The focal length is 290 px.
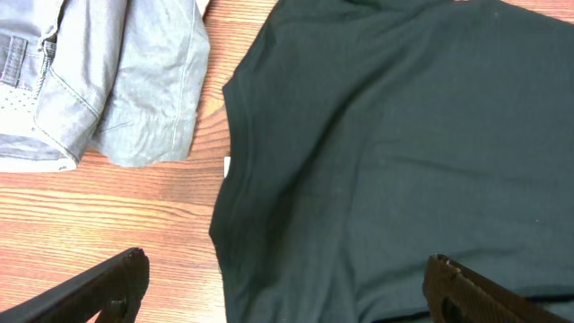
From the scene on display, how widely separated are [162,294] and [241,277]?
0.333ft

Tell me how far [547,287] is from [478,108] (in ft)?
0.762

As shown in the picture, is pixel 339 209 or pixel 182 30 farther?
pixel 339 209

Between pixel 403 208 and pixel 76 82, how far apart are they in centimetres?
33.9

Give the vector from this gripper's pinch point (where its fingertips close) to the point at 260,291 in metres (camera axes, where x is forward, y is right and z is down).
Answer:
(0.253, -0.032, 0.121)

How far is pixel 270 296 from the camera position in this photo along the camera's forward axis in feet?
1.143

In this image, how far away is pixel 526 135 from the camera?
331 millimetres

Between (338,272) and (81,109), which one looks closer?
(81,109)

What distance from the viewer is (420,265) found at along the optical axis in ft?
1.135

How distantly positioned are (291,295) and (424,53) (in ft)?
1.051

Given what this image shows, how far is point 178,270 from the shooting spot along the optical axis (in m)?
0.352

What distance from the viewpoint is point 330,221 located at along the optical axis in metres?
0.343

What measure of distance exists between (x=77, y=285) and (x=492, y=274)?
1.378 feet

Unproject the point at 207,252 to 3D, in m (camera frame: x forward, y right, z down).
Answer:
(0.349, -0.097, 0.108)

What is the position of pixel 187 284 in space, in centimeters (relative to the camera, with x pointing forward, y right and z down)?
(35.4, -12.2, 15.0)

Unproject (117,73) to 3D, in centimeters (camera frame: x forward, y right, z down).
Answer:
(24.7, -14.6, -7.6)

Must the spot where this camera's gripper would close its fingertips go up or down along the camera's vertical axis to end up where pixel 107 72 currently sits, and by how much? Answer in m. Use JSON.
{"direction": "up", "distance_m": 0.106}

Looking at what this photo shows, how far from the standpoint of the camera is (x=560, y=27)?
31.9 cm

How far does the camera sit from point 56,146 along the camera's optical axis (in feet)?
0.720

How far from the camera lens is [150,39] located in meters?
0.247

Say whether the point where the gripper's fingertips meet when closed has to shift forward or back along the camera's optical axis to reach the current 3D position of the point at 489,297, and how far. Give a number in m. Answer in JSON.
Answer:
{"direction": "back", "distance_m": 0.029}

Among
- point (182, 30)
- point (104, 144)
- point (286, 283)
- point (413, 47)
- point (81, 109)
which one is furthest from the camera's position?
point (286, 283)

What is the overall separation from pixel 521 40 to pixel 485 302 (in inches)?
14.66

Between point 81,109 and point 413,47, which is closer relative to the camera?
point 81,109

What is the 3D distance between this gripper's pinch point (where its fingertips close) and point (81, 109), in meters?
0.219

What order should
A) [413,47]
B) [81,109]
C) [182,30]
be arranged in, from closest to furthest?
[81,109]
[182,30]
[413,47]

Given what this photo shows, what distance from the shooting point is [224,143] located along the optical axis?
1.107ft
